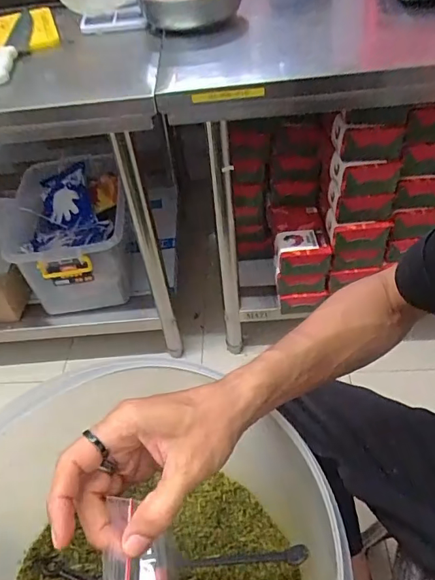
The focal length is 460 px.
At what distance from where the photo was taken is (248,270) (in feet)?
4.20

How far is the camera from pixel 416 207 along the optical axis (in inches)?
36.68

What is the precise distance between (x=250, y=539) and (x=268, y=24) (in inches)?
34.28

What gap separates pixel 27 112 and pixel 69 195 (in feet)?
1.78

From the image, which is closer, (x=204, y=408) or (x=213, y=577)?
(x=204, y=408)

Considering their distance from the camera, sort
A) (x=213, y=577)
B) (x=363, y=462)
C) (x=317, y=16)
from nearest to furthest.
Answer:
(x=213, y=577), (x=363, y=462), (x=317, y=16)

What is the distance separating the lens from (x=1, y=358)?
1.30 metres

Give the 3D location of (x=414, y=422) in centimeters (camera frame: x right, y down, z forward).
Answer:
(25.2, 16.9, 58.8)

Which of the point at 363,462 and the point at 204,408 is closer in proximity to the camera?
the point at 204,408

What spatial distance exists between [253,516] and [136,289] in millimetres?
816

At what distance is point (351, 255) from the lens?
101.3cm

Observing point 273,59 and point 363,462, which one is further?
point 273,59

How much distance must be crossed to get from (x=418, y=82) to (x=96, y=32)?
63.0cm

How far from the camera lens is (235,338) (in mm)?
1223

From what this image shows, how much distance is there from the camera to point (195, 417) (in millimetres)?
271

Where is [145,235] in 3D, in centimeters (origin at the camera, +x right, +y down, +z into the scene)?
(-16.2, -12.3, 102.5)

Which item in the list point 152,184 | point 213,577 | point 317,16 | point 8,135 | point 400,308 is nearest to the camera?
point 400,308

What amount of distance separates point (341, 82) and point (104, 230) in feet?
2.34

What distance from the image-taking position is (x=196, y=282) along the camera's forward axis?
4.886 ft

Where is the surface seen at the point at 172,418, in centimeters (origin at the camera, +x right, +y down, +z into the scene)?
(-2.6, 7.5, 26.7)

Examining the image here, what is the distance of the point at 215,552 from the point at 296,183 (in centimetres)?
81.6

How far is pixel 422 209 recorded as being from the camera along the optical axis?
935 millimetres

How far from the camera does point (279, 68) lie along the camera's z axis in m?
0.93
